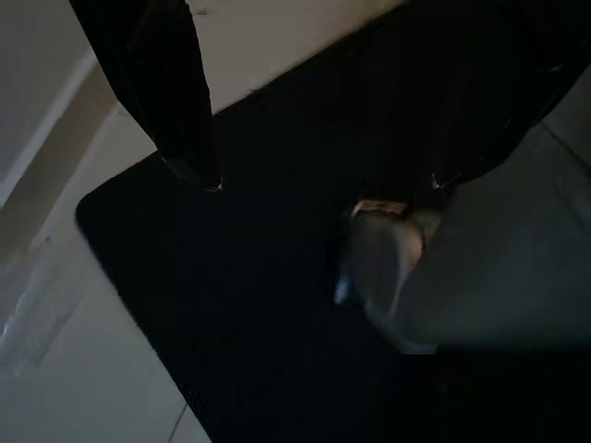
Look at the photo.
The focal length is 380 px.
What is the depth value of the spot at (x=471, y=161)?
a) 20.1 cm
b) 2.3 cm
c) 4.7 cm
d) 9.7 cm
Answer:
d) 9.7 cm
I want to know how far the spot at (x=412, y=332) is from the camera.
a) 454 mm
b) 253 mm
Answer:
b) 253 mm
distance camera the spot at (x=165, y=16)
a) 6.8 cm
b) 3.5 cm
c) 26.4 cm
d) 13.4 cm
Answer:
a) 6.8 cm
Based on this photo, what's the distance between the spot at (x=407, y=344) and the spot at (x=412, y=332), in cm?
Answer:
2.0 cm
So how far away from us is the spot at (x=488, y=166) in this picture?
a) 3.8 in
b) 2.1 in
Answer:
a) 3.8 in
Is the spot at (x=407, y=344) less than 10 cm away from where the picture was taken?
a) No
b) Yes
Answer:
a) No
